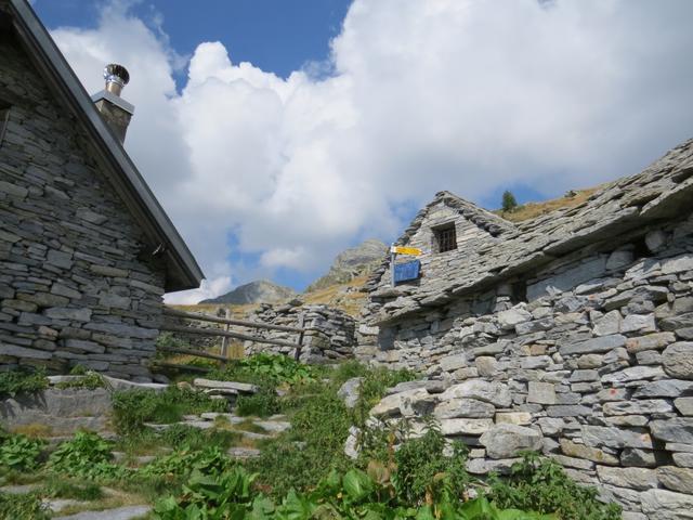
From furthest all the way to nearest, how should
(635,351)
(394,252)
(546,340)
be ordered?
(394,252) → (546,340) → (635,351)

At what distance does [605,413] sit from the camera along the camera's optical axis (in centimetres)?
531

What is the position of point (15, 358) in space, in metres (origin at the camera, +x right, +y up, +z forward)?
(-5.68, -1.68, 7.88)

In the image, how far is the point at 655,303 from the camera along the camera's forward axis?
208 inches

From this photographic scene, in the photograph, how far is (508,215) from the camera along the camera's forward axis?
1688 inches

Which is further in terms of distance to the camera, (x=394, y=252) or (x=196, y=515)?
(x=394, y=252)

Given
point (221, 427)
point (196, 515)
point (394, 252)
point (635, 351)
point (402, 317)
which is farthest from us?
point (394, 252)

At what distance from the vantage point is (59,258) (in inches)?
346

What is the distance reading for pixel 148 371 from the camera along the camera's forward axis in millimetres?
9648

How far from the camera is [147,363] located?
9609 millimetres

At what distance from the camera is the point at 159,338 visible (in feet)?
45.1

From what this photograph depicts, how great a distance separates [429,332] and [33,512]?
25.2 feet

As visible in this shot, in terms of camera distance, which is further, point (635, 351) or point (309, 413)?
point (309, 413)

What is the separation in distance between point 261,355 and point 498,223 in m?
9.34

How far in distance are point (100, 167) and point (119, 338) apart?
366 cm

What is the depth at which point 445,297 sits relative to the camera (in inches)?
366

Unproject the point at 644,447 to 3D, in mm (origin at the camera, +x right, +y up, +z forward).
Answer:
(3151, -1985, 4852)

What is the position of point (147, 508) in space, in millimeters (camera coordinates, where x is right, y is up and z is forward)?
(-2178, -2724, 5035)

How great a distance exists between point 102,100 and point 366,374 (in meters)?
9.63

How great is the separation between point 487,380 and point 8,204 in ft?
29.3

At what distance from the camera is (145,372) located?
9.52 m

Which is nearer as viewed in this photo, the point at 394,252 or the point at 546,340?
the point at 546,340

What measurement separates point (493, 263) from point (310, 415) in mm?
4336
